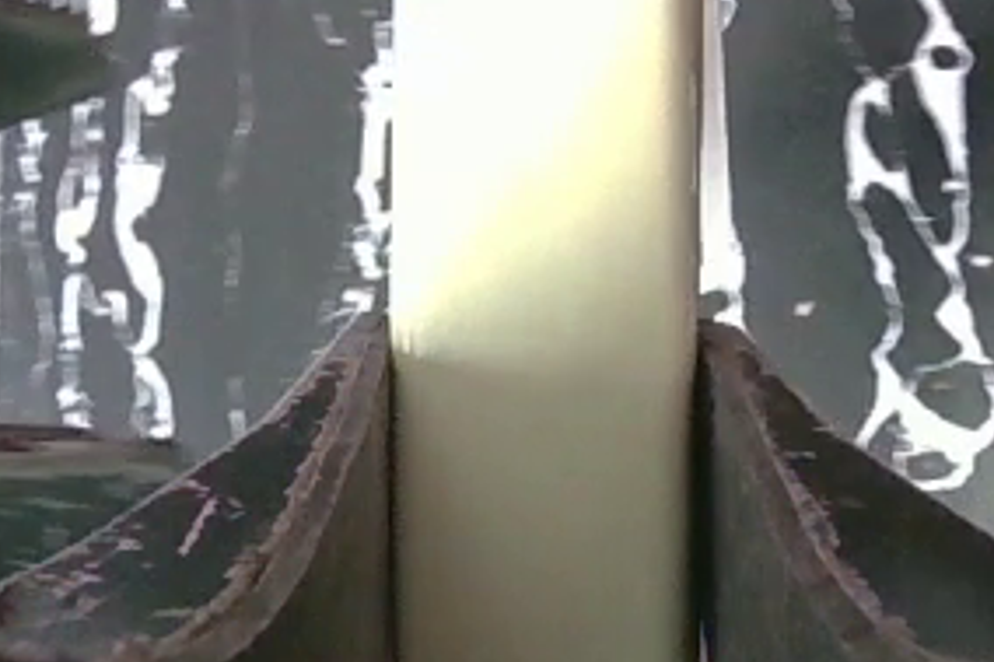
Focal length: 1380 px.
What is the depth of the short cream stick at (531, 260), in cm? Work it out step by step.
Real size ≈ 2.8 cm
Edge pixels: (390, 260), (701, 260)
Size in pixels = 701 − 390 = 311 px
Distance = focal length × real size / size in pixels = 1380 × 2.8 / 311 = 12.4 cm
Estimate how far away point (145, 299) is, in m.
0.441
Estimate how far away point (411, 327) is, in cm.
12.3
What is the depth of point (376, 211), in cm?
36.3
